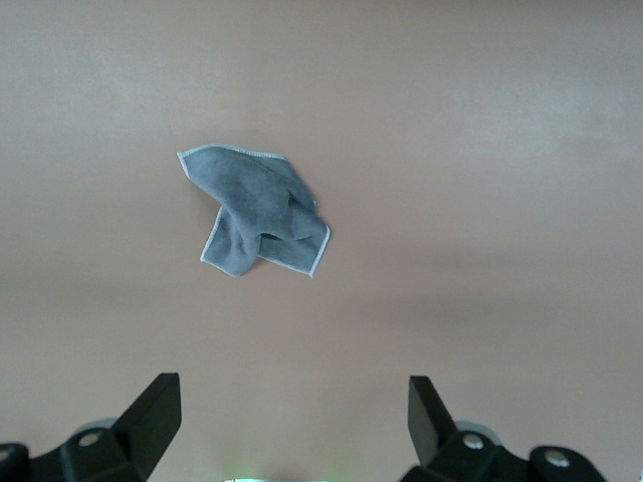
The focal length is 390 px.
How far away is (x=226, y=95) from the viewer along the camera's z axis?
21.16 inches

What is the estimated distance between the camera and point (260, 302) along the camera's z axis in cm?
60.8

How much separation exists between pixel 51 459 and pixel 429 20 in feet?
1.964

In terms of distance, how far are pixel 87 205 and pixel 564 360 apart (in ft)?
2.626

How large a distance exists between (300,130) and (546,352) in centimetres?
54.4

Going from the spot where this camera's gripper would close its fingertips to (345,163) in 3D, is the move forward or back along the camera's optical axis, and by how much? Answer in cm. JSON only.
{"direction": "forward", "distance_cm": 40.3}

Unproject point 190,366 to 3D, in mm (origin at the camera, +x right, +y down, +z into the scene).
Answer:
(-216, 199, 625)

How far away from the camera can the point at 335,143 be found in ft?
1.835

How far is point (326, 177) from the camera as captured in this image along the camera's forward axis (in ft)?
1.870

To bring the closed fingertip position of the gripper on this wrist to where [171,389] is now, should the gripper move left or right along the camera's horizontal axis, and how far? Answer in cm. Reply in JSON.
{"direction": "left", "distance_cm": 4.5}

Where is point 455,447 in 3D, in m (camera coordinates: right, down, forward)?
(0.035, 0.054, 0.102)

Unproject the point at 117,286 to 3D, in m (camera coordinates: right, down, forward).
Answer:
(-0.316, 0.067, 0.590)

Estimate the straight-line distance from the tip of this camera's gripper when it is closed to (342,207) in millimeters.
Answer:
433

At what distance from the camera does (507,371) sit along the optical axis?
65.5 centimetres

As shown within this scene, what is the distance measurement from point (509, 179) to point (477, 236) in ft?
0.320

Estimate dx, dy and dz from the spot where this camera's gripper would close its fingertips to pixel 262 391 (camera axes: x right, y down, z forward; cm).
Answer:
(-9.1, 18.6, 47.7)

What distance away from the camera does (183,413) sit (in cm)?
64.4

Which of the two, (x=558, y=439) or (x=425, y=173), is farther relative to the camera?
(x=558, y=439)

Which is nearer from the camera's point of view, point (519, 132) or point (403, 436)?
point (519, 132)

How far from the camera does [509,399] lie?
668 millimetres

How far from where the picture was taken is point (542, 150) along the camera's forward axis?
0.575m

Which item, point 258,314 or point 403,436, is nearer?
point 258,314

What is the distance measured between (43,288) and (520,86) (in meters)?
0.767

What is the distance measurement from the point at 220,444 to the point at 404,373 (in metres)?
0.336

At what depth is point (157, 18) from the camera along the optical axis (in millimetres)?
511
